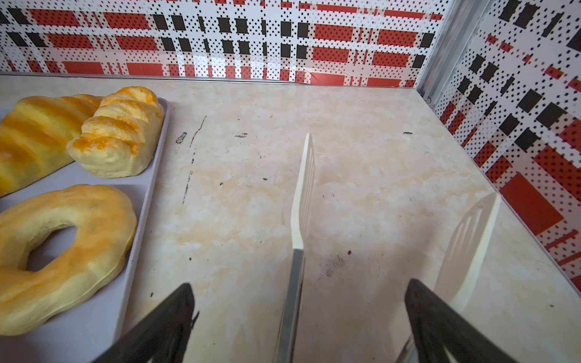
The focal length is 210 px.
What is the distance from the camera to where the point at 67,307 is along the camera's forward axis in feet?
0.48

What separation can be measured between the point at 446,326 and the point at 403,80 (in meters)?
0.46

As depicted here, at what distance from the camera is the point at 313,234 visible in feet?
0.65

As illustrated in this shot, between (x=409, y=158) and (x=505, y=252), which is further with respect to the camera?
(x=409, y=158)

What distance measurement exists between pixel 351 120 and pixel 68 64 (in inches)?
21.19

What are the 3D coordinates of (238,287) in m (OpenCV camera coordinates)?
(-0.040, 0.076, 0.169)

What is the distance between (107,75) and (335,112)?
0.45 m

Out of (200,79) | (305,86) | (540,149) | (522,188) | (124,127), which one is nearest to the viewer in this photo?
(124,127)

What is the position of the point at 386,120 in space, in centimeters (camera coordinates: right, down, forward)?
(14.5, -8.7, 31.7)

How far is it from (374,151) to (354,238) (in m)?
0.13

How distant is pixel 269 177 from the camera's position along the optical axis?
0.786ft

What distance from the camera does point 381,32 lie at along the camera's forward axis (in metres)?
0.37

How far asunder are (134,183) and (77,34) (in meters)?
0.36

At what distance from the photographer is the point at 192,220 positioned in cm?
20.4

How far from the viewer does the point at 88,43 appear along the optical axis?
0.39 m

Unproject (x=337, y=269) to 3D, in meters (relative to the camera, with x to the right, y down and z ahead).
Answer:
(0.040, 0.068, 0.179)

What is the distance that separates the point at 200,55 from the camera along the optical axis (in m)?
0.41

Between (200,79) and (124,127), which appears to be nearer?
(124,127)

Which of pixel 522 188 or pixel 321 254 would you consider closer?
pixel 321 254

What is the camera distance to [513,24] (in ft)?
0.89

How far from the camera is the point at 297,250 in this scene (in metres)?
0.14

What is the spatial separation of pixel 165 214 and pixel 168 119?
14.0 cm

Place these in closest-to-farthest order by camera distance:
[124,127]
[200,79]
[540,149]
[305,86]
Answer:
[124,127], [540,149], [305,86], [200,79]
